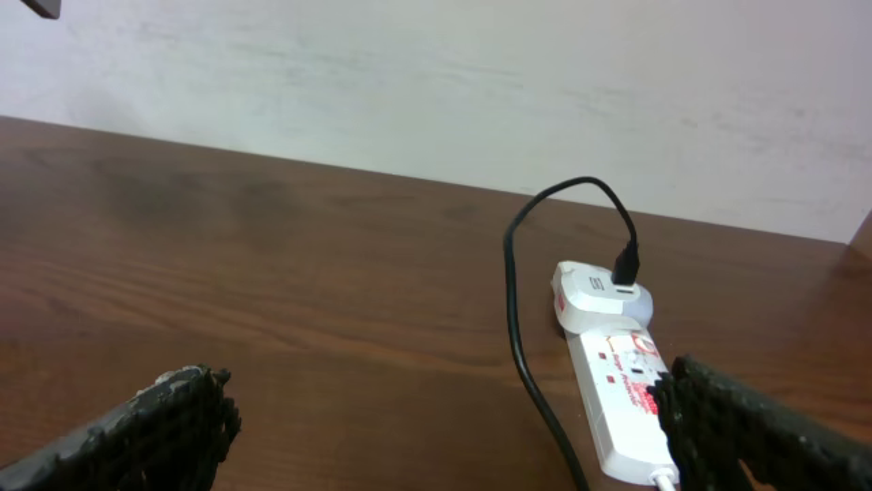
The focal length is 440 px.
the narrow white power strip at 604,311 forward separation from the fingertips along the gripper's pointing direction: 22 cm
the narrow white power strip at 604,311 offset left or right of the fingertips: Right: 13 cm
